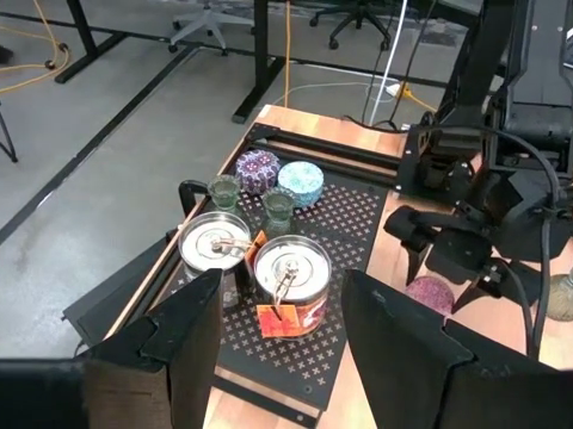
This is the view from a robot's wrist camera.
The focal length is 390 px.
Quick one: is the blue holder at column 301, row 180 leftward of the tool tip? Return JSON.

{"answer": false}

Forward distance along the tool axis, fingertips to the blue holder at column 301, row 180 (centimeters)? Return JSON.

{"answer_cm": 41.5}

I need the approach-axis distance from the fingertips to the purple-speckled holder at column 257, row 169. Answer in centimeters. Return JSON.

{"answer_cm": 43.5}

